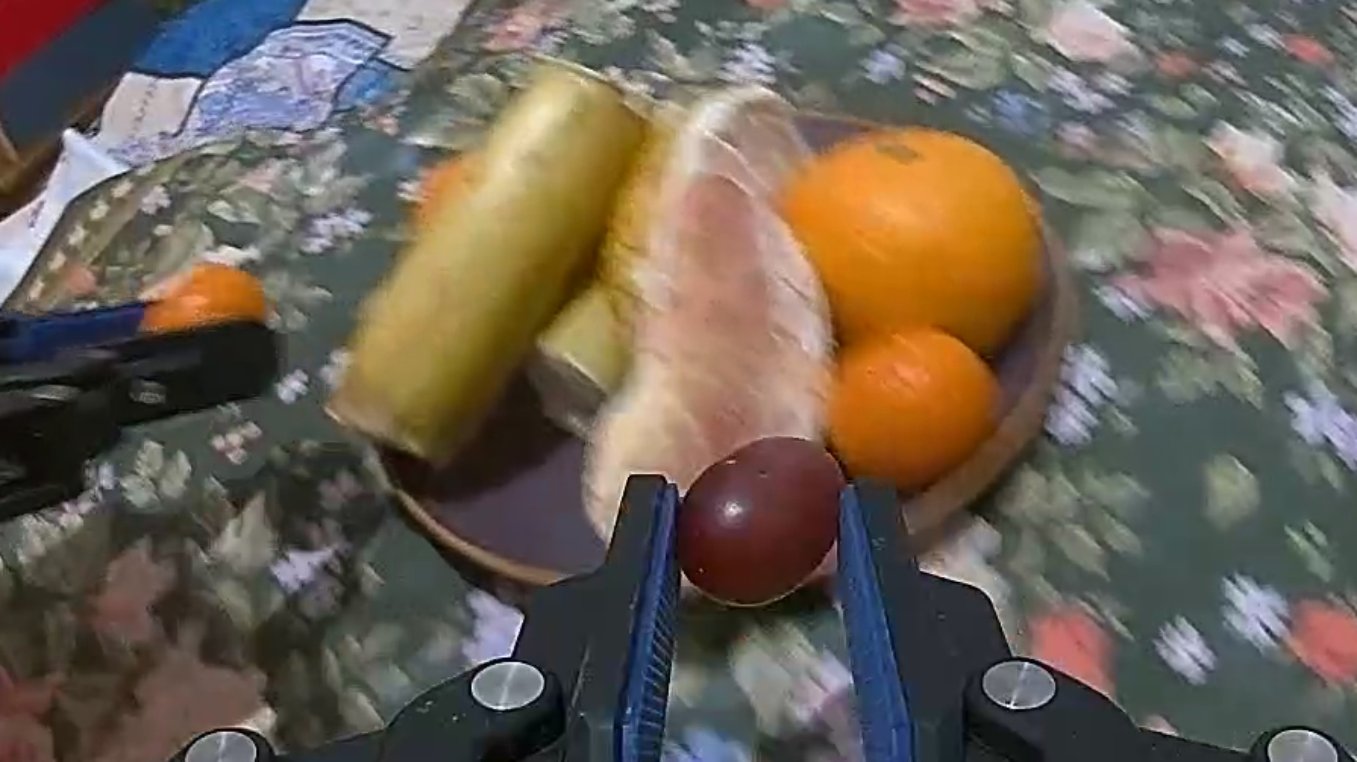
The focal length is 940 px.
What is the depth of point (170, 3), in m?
1.450
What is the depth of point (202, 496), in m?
0.241
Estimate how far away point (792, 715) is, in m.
0.177
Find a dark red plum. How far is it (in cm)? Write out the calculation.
Pixel: (761, 524)
Opposite edges: (748, 606), (771, 438)
Apparent size = sqrt((771 - 748)^2 + (606 - 438)^2) = 170 px
True size ≈ 2.2 cm
Depth = focal length * true size / apparent size = 940 * 2.2 / 170 = 12.2 cm
